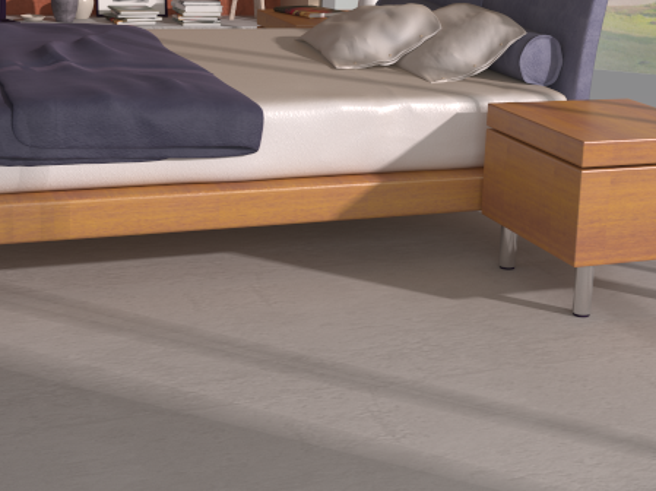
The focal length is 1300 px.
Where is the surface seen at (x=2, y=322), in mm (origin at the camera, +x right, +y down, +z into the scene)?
(-918, 212, 3818)

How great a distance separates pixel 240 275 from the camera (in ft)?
14.0

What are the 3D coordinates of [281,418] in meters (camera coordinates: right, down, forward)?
(-0.11, 0.42, 3.22)

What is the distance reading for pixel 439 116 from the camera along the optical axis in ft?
14.3

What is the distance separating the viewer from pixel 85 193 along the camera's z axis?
4.01 m

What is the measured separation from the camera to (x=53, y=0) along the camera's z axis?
8.03 metres

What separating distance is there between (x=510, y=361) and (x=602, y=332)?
0.40 m

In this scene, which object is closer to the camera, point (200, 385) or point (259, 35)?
point (200, 385)

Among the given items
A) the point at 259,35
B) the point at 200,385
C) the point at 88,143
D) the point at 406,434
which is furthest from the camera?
the point at 259,35

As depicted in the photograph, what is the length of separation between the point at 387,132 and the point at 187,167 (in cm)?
68

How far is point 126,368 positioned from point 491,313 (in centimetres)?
114

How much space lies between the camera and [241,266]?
4.37 metres

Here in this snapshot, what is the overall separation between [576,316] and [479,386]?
2.19 ft

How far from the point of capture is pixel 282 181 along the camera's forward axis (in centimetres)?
422

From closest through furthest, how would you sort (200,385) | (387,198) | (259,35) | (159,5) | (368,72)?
(200,385) < (387,198) < (368,72) < (259,35) < (159,5)

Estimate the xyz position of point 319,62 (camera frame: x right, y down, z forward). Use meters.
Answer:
(-0.03, -0.71, 5.00)

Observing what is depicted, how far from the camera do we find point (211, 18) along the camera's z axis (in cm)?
822

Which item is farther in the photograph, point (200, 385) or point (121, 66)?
point (121, 66)

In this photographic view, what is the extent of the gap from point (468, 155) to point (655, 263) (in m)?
0.77

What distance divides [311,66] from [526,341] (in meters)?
1.61

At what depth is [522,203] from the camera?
162 inches

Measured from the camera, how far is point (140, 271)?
14.1 ft

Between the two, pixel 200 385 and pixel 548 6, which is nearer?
pixel 200 385
